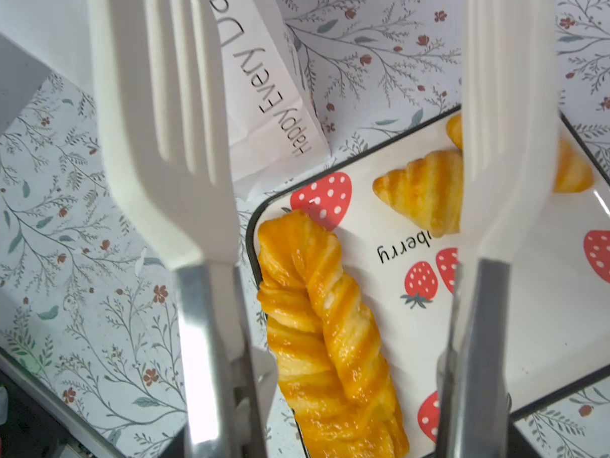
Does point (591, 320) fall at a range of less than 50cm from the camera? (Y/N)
Y
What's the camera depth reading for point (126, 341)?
40.3cm
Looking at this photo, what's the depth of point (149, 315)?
40.3cm
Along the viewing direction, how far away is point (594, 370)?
26.4cm
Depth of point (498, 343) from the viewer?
5.3cm
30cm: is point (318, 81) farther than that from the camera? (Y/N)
Y
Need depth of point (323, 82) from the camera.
41.2cm
